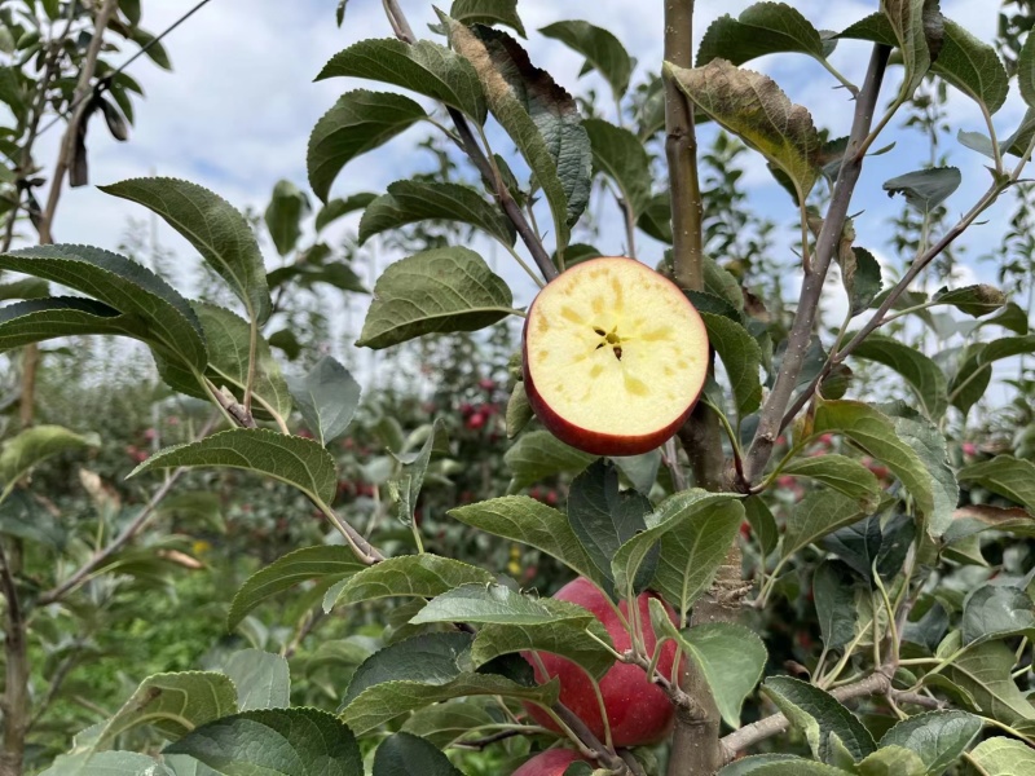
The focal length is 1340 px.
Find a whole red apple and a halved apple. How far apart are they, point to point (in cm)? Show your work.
Whole red apple: pixel (619, 682), depth: about 56.9 cm
Halved apple: pixel (613, 357), depth: about 54.9 cm
Gap in the image plane: about 13.7 cm
Depth gap = 56.9 - 54.9 = 2.0 cm
Straight-line distance = sqrt(gap in the image plane^2 + depth gap^2) = sqrt(13.7^2 + 2.0^2) = 13.8 cm
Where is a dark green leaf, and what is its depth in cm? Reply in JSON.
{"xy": [533, 120], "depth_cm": 57.0}
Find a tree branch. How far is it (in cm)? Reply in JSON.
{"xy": [818, 269], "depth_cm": 56.0}
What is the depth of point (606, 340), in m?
0.549
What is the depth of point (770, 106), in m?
0.546
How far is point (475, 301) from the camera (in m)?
0.602
